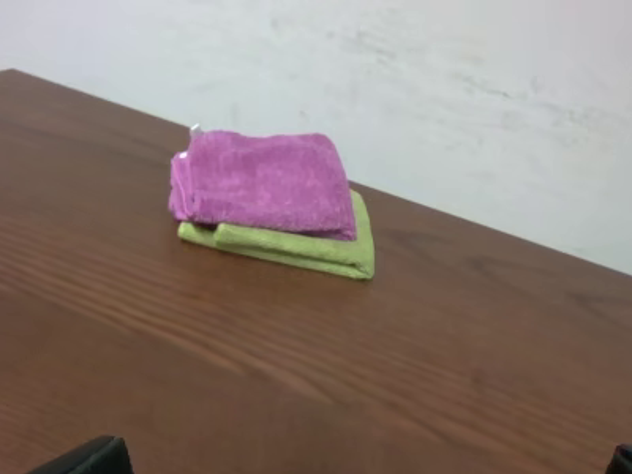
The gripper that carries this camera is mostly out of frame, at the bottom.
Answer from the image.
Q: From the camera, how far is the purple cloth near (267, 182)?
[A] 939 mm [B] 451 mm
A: B
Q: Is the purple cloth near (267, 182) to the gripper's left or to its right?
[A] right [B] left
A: B
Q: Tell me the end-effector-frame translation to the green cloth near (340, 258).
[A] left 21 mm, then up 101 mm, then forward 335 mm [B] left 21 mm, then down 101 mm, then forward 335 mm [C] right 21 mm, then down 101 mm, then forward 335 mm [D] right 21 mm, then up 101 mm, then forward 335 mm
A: B
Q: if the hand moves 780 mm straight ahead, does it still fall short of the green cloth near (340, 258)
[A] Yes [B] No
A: B
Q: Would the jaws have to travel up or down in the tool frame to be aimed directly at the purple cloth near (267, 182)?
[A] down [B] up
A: A
